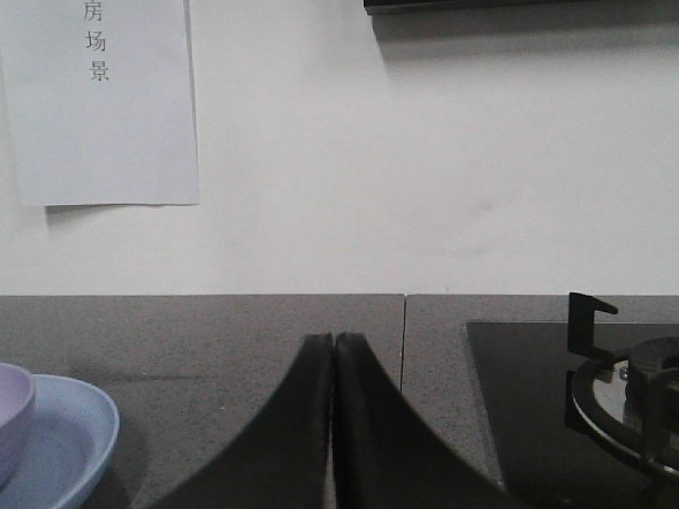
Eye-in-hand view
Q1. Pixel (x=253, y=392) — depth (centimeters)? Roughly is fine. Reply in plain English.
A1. Relative to the camera, pixel (x=253, y=392) sits at a depth of 43cm.

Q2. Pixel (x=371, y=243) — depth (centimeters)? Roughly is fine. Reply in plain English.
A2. Relative to the camera, pixel (x=371, y=243) sits at a depth of 66cm.

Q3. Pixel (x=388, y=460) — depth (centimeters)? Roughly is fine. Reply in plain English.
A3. Relative to the camera, pixel (x=388, y=460) sits at a depth of 7cm.

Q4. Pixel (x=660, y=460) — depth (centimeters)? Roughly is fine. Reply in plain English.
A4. Relative to the camera, pixel (x=660, y=460) sits at a depth of 32cm.

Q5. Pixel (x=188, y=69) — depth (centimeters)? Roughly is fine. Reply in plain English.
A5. Relative to the camera, pixel (x=188, y=69) sits at a depth of 64cm.

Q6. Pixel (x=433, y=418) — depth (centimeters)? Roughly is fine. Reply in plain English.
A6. Relative to the camera, pixel (x=433, y=418) sits at a depth of 38cm.

